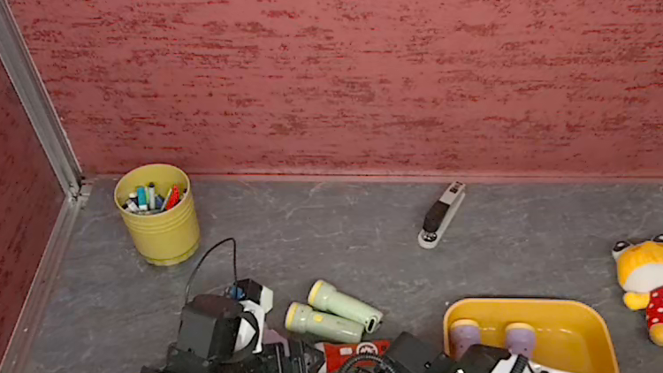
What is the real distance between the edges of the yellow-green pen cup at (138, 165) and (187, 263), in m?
0.18
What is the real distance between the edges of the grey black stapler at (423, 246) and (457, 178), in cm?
14.3
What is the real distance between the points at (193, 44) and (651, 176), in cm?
91.0
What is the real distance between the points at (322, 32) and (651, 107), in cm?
60.2
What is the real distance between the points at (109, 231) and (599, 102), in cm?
89.8
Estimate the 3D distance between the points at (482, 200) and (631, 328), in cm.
35.0
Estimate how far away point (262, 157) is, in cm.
123.3
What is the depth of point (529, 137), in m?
1.19
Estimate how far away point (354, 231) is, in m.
1.16
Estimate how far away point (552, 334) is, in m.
1.03
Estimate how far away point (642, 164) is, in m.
1.25
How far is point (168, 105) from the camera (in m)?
1.13
